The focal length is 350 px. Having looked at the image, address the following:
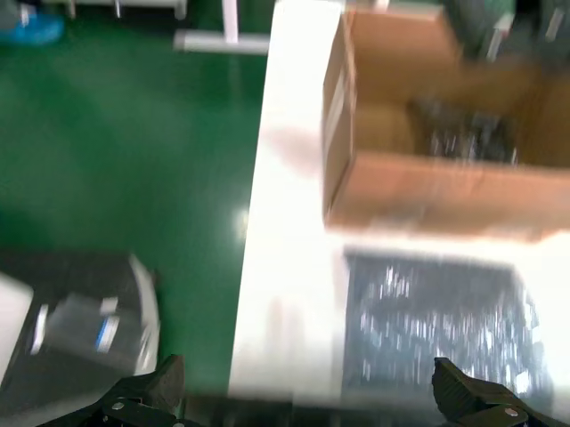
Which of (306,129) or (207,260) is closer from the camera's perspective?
(306,129)

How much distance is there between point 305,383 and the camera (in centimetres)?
38.4

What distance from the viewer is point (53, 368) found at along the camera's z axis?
789 millimetres

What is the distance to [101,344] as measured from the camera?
824 millimetres

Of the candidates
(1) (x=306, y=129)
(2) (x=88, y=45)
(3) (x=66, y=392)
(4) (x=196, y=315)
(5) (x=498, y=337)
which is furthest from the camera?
(2) (x=88, y=45)

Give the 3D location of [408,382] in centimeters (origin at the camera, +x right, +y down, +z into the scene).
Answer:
(13.7, 18.9, 39.1)

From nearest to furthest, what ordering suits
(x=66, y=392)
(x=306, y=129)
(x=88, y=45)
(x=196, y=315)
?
(x=306, y=129) → (x=66, y=392) → (x=196, y=315) → (x=88, y=45)

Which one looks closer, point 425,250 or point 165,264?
point 425,250

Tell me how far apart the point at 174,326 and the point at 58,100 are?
1.167 metres

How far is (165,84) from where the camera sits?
1625 millimetres

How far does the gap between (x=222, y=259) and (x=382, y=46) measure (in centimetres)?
93.8

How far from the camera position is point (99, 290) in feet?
2.903

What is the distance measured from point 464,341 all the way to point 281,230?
0.261 meters

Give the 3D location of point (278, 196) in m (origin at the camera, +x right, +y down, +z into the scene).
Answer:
(-0.012, -0.027, 0.488)

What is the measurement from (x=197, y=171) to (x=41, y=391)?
887 mm

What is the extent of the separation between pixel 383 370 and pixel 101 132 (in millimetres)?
1500

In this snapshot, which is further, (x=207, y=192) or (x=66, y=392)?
(x=207, y=192)

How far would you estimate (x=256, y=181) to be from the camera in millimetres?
498

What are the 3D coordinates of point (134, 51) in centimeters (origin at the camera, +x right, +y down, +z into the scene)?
(-75.1, -81.5, 170.9)

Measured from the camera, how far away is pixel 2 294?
0.743m

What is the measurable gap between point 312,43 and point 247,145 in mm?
885

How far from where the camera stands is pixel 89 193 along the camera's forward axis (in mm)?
1336

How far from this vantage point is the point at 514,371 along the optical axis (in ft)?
1.331
